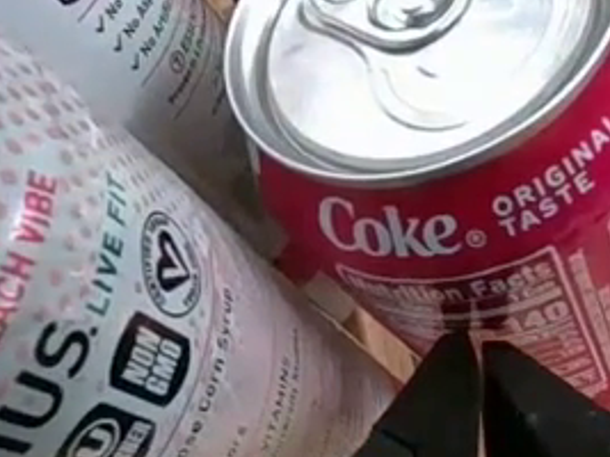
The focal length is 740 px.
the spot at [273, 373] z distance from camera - 0.095 m
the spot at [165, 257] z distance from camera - 0.078 m
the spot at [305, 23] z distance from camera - 0.094 m
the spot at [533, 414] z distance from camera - 0.075 m
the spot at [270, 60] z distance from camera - 0.093 m
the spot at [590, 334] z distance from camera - 0.104 m
